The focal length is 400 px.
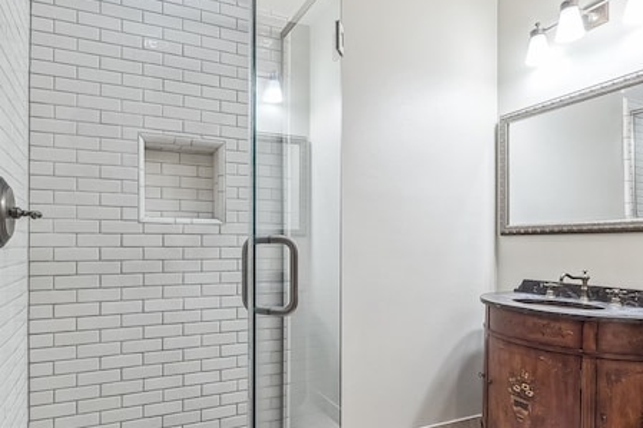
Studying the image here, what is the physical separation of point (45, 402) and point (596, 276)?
106 inches

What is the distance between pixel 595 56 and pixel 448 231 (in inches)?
45.6

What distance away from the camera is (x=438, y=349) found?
95.3 inches

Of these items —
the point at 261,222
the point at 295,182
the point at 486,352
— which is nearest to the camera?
the point at 261,222

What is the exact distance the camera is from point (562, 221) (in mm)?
2350

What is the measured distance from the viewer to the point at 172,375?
71.3 inches

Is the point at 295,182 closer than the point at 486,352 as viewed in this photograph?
Yes

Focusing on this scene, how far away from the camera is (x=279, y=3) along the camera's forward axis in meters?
1.66

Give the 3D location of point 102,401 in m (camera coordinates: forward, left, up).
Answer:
(1.65, 0.98, -0.84)

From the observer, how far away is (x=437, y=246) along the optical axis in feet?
8.11

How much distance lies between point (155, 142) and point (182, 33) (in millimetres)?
545

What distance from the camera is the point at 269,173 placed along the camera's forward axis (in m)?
1.48

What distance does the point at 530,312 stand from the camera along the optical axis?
6.01 ft

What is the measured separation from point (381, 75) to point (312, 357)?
5.17ft

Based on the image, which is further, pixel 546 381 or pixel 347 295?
pixel 347 295

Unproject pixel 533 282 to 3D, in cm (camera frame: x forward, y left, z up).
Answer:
(241, -122, -41)

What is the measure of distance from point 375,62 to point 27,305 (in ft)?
6.89

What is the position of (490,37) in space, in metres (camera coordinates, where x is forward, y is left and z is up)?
(2.74, -1.06, 1.11)

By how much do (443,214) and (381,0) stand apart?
1.27 metres

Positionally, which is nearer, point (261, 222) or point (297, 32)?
point (261, 222)

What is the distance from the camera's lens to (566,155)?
239 centimetres

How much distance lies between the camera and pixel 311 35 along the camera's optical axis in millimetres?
1830

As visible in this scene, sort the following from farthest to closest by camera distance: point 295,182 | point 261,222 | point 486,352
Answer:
point 486,352 > point 295,182 > point 261,222
